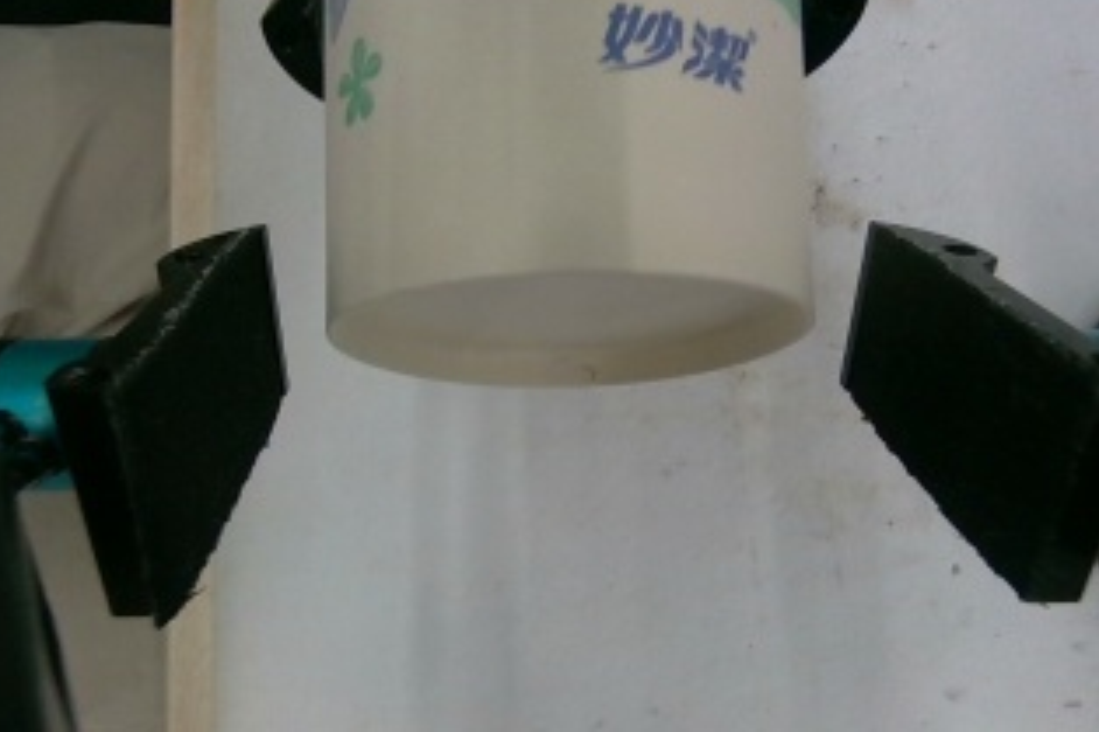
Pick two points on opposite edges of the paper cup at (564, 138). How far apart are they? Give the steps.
True size ≈ 5.6 cm
Opposite edges: (327, 138), (803, 138)
Size in the image = 803 − 327 = 476 px
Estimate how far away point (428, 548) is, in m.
0.20
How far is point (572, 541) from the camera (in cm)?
20.3
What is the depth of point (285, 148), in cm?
21.9
